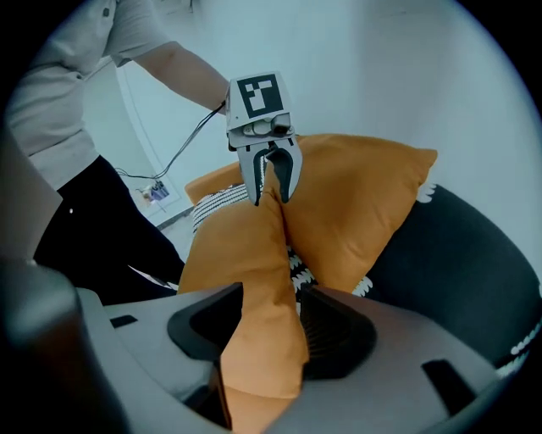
The depth of the surface at 233,105 is 0.12 m.
Relative to the camera, the surface at 157,175 sits at a depth of 1.25 m.
Relative to the camera, the surface at 159,223 sits at a depth of 1.49 m.
In this image, the surface at 171,212 is behind the surface at 216,115 by roughly 0.39 m.
In camera coordinates, the surface at 163,224 has a depth of 1.47 m.
As the crow flies, the surface at 157,175 to the surface at 216,115 is 1.02 m.
